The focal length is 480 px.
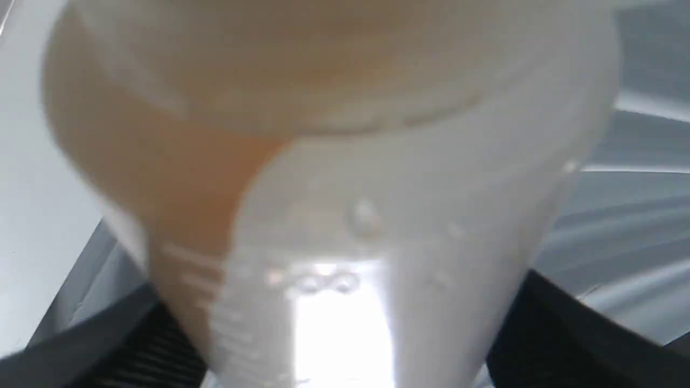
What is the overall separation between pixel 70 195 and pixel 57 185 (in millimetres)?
26

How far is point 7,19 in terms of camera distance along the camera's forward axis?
0.861 feet

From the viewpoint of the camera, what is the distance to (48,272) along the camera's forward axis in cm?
47.7

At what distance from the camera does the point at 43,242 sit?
43.7 centimetres

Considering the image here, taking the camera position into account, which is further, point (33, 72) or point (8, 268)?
point (8, 268)

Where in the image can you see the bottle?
[345,188]

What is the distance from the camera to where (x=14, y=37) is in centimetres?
27.4

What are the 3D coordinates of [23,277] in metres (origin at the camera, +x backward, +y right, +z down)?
(-0.449, -0.299, 0.089)

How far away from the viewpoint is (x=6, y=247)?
15.70 inches

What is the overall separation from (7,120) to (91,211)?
17.1cm

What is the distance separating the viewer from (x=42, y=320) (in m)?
0.532

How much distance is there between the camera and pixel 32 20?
27.6cm

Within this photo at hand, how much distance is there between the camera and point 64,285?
51.4 centimetres

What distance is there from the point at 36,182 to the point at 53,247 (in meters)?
0.106

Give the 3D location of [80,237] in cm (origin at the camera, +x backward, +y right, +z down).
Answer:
(-48.2, -26.4, 5.5)
